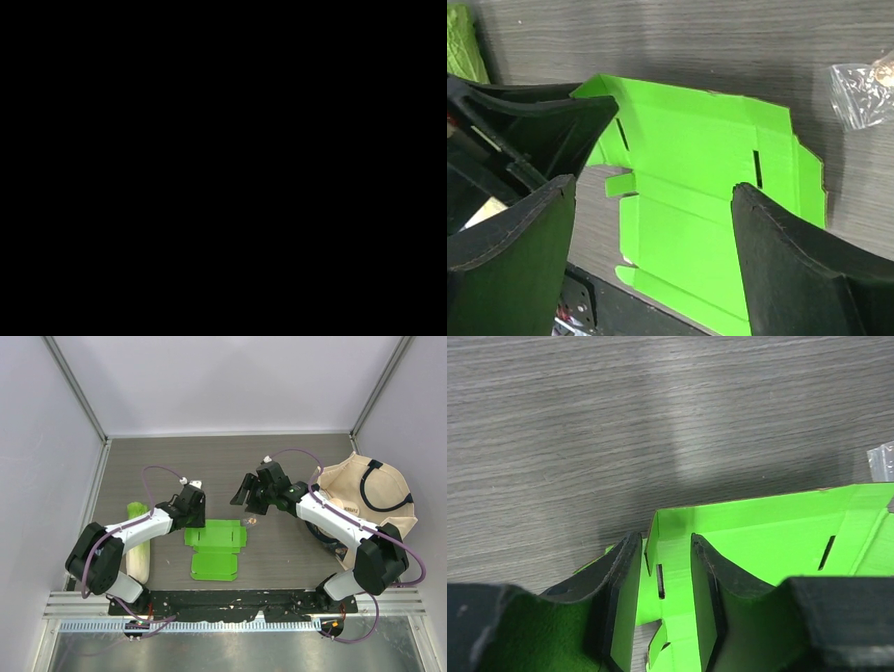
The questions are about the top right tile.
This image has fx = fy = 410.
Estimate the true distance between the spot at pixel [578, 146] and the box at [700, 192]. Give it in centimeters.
10.5 centimeters.

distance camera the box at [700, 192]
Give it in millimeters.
325 millimeters.

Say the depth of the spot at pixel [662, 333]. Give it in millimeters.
440 millimeters.

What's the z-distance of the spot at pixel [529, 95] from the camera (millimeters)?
272 millimeters.

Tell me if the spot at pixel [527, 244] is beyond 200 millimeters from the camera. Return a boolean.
False

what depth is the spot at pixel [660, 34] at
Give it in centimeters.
29.2 centimeters.

